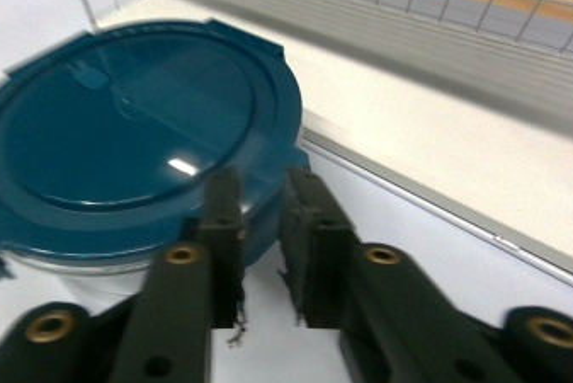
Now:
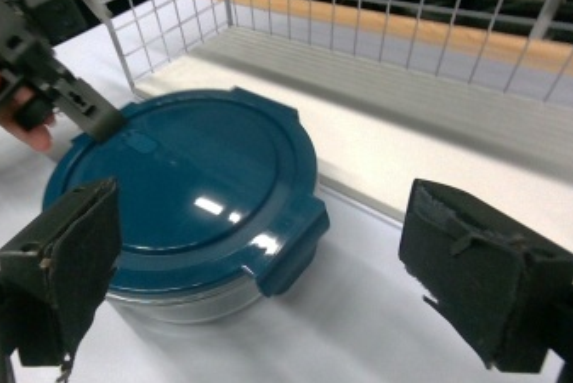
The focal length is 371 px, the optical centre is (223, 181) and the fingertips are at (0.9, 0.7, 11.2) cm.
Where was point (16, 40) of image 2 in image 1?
out of view
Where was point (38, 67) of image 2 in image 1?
out of view
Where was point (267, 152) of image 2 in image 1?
[242, 94]
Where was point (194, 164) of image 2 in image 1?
[151, 105]
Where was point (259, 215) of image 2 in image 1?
[226, 166]
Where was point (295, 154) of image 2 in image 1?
[275, 97]
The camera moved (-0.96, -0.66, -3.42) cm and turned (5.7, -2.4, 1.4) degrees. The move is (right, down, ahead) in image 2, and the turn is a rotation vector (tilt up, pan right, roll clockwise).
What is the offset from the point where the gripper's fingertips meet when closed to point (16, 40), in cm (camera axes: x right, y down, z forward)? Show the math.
In image 1: out of view, so can't triangulate
Estimated depth ~ 21.2 cm
Right of the camera ~ -12.0 cm
Down from the camera ~ -8.2 cm
From the fingertips = (right, down, depth) - fingertips = (-12.0, -8.2, 21.2) - (0.9, 0.7, 11.2) = (-12.9, -8.9, 10.0) cm
Between the fingers? no
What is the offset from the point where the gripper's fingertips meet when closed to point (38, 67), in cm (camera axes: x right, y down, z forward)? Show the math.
In image 1: out of view, so can't triangulate
Estimated depth ~ 21.3 cm
Right of the camera = (x - centre x) * depth / focal length = (38 - 223) * 21.3 / 371 = -10.6 cm
Down from the camera = (y - centre y) * depth / focal length = (67 - 181) * 21.3 / 371 = -6.5 cm
From the fingertips = (right, down, depth) - fingertips = (-10.6, -6.5, 21.3) - (0.9, 0.7, 11.2) = (-11.5, -7.2, 10.1) cm
Between the fingers? no
